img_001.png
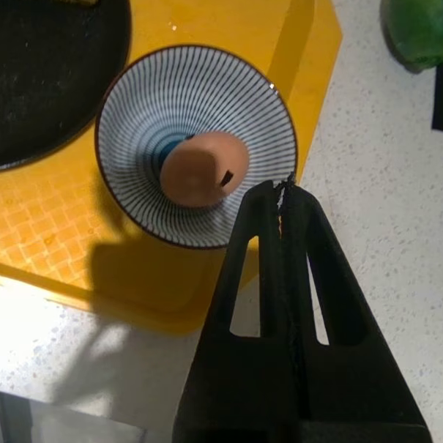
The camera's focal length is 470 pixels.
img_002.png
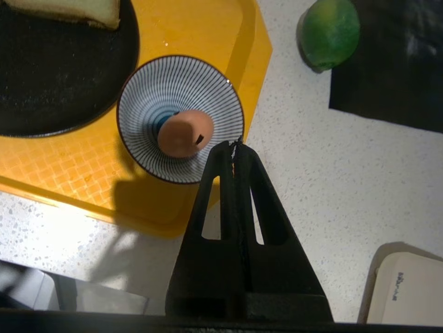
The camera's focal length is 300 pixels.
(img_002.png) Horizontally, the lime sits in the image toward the right.
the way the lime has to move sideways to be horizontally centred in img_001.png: left.
